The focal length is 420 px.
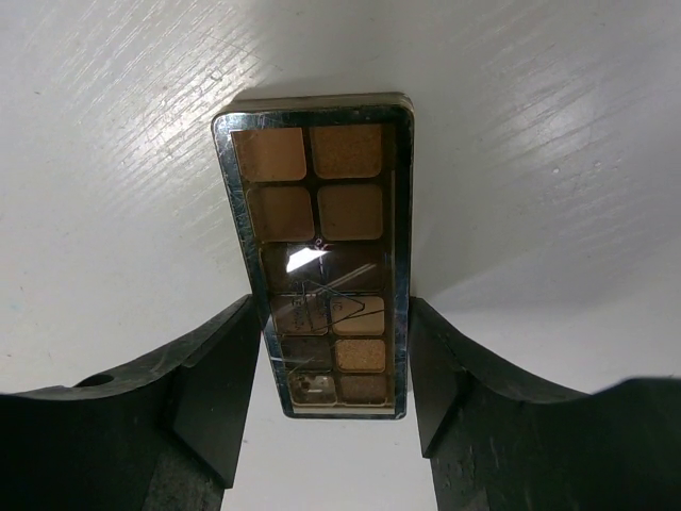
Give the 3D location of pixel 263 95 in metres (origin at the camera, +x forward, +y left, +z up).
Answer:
(0.112, 0.023, 0.042)

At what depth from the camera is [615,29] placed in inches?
3.86

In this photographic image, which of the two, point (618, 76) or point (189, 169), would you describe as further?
point (189, 169)

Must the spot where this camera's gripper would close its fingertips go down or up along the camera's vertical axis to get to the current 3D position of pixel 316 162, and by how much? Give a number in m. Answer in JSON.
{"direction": "up", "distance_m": 0.043}

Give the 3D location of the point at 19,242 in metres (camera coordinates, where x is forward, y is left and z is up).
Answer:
(0.145, 0.116, 0.004)

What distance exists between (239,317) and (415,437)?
12.5 centimetres

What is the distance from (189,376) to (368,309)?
0.217 feet

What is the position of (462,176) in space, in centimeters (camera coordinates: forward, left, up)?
(12.2, -3.3, 2.2)

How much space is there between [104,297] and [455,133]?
0.139 m

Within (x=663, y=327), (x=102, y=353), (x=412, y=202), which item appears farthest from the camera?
(x=102, y=353)

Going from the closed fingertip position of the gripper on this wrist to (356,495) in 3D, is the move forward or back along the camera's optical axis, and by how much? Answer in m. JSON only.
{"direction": "forward", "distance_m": 0.089}

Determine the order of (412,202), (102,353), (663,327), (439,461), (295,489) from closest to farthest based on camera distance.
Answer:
(439,461) → (412,202) → (663,327) → (102,353) → (295,489)

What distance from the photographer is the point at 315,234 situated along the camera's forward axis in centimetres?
12.2

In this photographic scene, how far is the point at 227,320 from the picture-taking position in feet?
0.374

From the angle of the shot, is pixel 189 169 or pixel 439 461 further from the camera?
pixel 189 169

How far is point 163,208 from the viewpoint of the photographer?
0.134 meters

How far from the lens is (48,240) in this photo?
5.66 inches

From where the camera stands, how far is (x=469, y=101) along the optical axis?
0.360ft

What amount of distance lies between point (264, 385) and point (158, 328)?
0.051 meters

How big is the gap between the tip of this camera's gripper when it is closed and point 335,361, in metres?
0.020

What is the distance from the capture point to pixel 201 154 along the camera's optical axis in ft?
0.402

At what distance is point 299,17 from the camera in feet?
0.330

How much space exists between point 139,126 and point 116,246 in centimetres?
4.7

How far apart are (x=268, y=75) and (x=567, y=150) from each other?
0.276ft

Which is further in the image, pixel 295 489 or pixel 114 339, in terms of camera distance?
pixel 295 489

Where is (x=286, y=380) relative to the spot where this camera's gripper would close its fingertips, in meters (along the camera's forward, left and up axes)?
(0.008, 0.018, -0.029)

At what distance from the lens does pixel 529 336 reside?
0.158m
